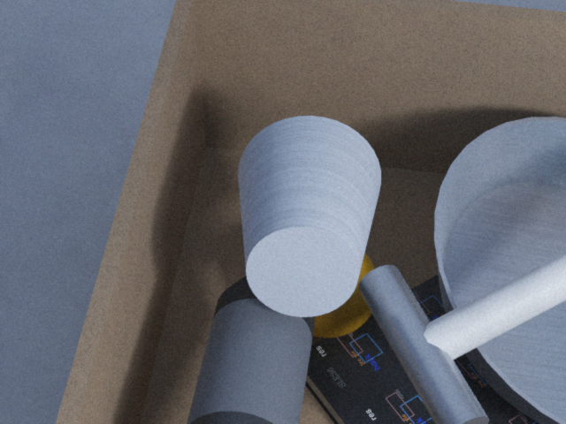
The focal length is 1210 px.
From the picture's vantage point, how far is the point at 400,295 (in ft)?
2.305

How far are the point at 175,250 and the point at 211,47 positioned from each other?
14.7 cm

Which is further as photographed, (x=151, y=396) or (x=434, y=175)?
(x=434, y=175)

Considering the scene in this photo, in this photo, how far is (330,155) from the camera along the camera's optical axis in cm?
71.2

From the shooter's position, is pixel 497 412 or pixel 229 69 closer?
pixel 497 412

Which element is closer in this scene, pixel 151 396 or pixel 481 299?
pixel 481 299

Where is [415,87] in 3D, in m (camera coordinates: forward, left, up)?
(0.865, -0.095, 0.090)

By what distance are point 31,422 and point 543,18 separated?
433 mm

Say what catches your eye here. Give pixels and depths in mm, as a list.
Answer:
- cup (306, 213): 671 mm

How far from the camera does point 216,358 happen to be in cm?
68.6

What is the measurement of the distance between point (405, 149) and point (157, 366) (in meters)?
0.253

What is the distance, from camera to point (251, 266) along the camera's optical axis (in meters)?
0.679

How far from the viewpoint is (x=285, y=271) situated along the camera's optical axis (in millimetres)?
680

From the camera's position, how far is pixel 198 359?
830 mm

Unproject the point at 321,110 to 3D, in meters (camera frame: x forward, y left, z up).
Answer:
(0.898, -0.029, 0.075)

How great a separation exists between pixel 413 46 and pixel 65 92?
1.015 ft

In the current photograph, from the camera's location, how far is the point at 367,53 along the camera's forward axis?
0.845 meters

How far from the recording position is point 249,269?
681 millimetres
